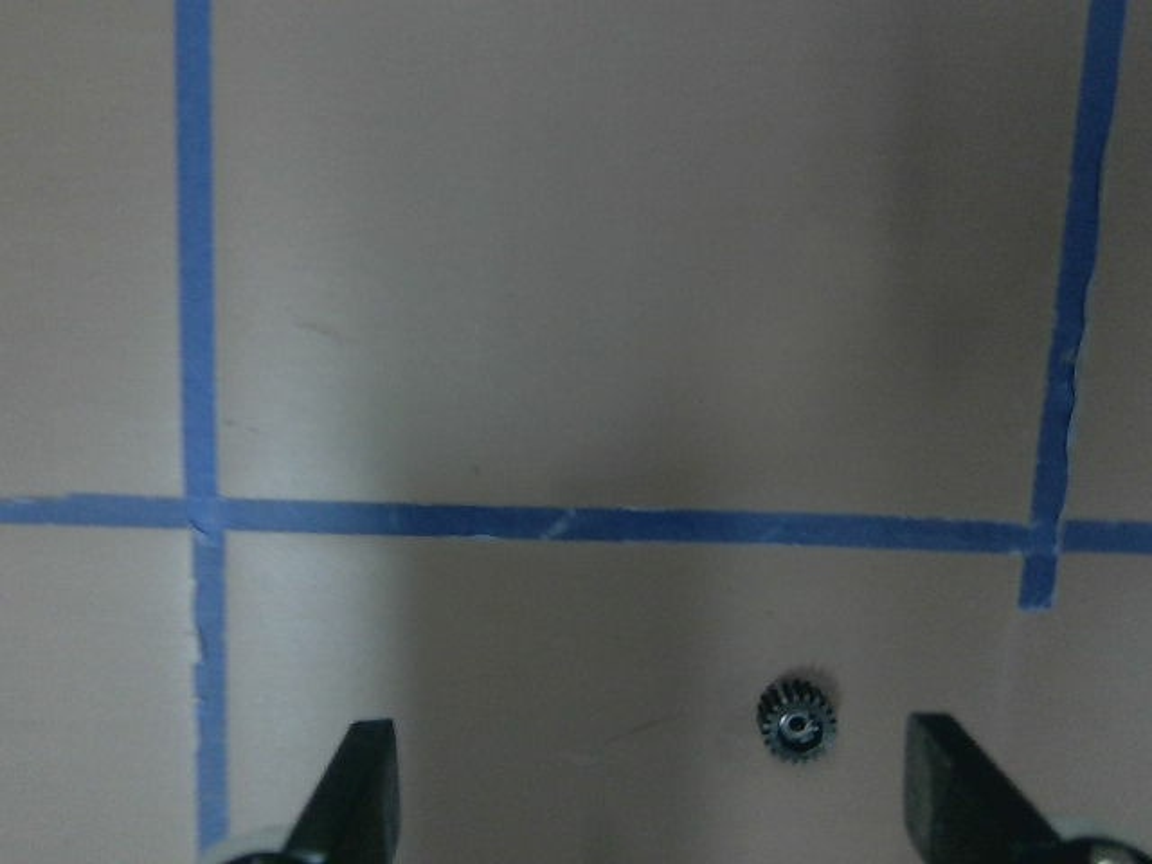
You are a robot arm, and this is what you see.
Question: How wide is the gear, so I know how far to open the claw?
A) 1.4 in B) 0.8 in
Answer: B

